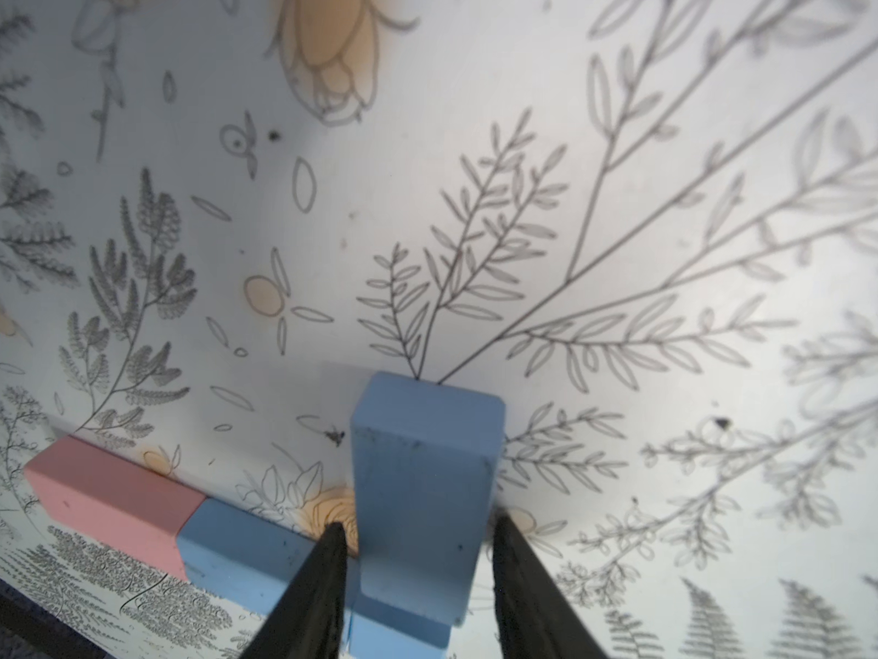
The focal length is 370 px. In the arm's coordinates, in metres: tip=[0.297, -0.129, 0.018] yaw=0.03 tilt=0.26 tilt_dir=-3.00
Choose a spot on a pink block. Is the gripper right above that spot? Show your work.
Pink block: at (111, 501)
Where the gripper would land: (414, 536)
Error right in the image: about -0.100 m
Error up in the image: about -0.015 m (measured in the arm's xy plane; from this camera angle, the point appears above the landing spot)
Image right, in the arm's axes = (cos(yaw), sin(yaw)) = (cos(0.03), sin(0.03)) = (1.000, 0.030)
Image up, in the arm's axes = (-sin(yaw), cos(yaw)) = (-0.030, 1.000)
Move = error right * image right + error up * image up = -0.100 * (1.000, 0.030) + (-0.015) * (-0.030, 1.000) = (-0.100, -0.018) m
New position = tip + move = (0.297, -0.129) + (-0.100, -0.018) = (0.197, -0.147) m
Distance to move = sqrt((-0.100)^2 + (-0.018)^2) = 0.102 m
Lined up (within 0.02 m)? 0.102 >= 0.02, so no
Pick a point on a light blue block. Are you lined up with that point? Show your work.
Light blue block: at (423, 485)
Where the gripper would land: (414, 536)
Error right in the image: about 0.004 m
Error up in the image: about 0.028 m
Image right, in the arm's axes = (cos(yaw), sin(yaw)) = (cos(0.03), sin(0.03)) = (1.000, 0.030)
Image up, in the arm's axes = (-sin(yaw), cos(yaw)) = (-0.030, 1.000)
Move = error right * image right + error up * image up = 0.004 * (1.000, 0.030) + 0.028 * (-0.030, 1.000) = (0.003, 0.028) m
New position = tip + move = (0.297, -0.129) + (0.003, 0.028) = (0.300, -0.101) m
Distance to move = sqrt(0.003^2 + 0.028^2) = 0.028 m
Lined up (within 0.02 m)? 0.028 >= 0.02, so no
